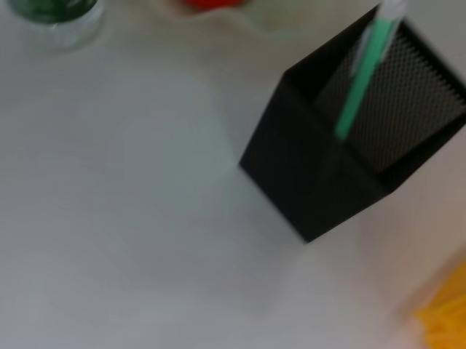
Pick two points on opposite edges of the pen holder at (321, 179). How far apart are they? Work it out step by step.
Physical size: about 12.5 cm
Opposite edges: (266, 194), (431, 52)
Size in the image = sqrt((431 - 266)^2 + (194 - 52)^2) = 218 px
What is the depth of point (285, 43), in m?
0.33
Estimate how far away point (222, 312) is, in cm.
26.5
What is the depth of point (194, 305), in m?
0.26
